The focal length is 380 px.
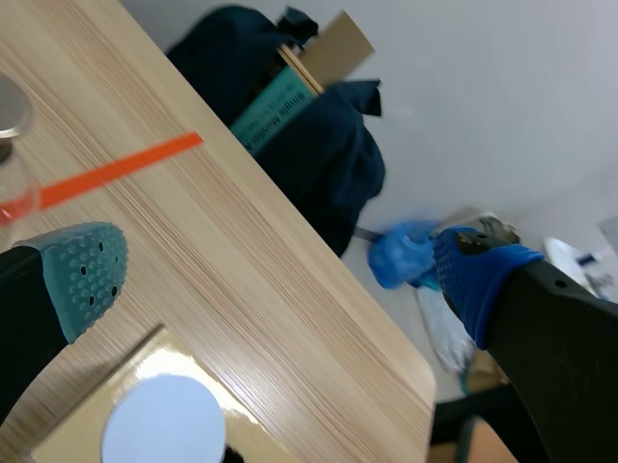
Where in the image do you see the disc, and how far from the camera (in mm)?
[163,424], 222 mm

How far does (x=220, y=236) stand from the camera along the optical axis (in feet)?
1.498

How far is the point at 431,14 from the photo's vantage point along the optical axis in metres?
1.015

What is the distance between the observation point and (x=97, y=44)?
0.471 meters

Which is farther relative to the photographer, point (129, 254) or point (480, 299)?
point (129, 254)

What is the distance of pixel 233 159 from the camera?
0.540m

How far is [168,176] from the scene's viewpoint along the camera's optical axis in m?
0.447

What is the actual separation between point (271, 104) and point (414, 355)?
46.2 cm

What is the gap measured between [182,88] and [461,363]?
194.6cm

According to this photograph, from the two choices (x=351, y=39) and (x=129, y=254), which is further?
(x=351, y=39)

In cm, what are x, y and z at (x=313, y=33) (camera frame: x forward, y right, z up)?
(59.8, -0.3, 31.3)

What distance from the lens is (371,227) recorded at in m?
1.983

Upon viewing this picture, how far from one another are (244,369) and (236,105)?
41.2 cm

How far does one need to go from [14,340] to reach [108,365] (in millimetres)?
277

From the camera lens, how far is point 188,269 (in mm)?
405

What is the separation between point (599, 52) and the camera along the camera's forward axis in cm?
122.6

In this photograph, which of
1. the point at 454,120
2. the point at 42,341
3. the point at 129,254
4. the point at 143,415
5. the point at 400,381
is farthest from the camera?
the point at 454,120

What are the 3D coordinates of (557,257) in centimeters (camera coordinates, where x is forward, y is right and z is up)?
(184.6, 119.9, -13.7)
